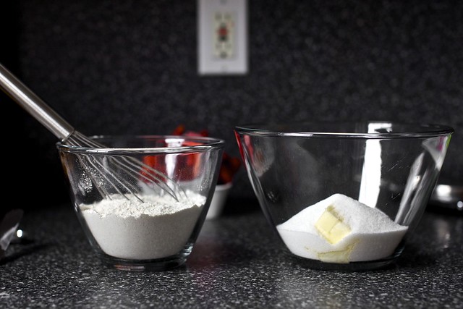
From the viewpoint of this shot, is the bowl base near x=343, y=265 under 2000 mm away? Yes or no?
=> yes
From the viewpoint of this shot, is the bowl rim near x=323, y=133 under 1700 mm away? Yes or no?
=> yes
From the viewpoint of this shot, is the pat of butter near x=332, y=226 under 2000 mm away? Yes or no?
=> yes
